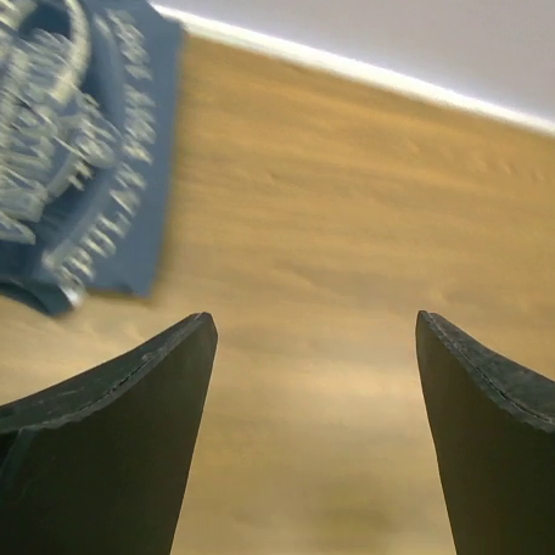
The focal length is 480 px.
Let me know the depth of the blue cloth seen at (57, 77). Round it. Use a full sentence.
The distance from the camera to the blue cloth is 39cm.
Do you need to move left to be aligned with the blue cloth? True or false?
True.
